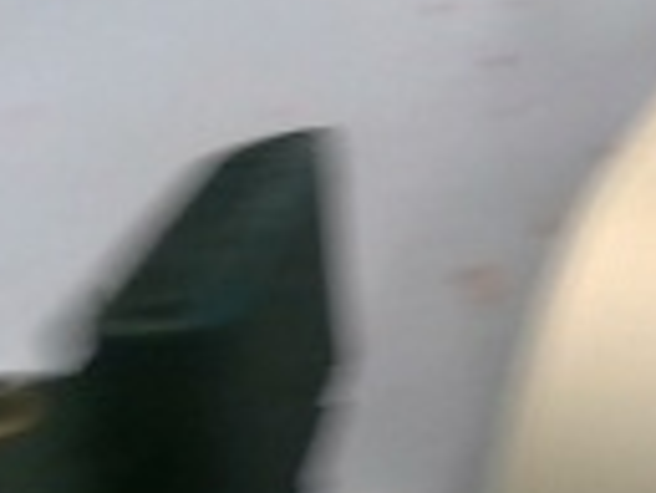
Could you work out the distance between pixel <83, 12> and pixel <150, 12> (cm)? I'd say 2.3 cm.
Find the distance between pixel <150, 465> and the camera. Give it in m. That's 0.082 m.
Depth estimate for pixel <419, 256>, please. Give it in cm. Estimated at 29.8 cm.
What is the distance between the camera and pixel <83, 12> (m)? Its depth is about 0.410 m.
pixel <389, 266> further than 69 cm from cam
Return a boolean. False
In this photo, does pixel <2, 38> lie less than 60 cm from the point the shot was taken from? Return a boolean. True
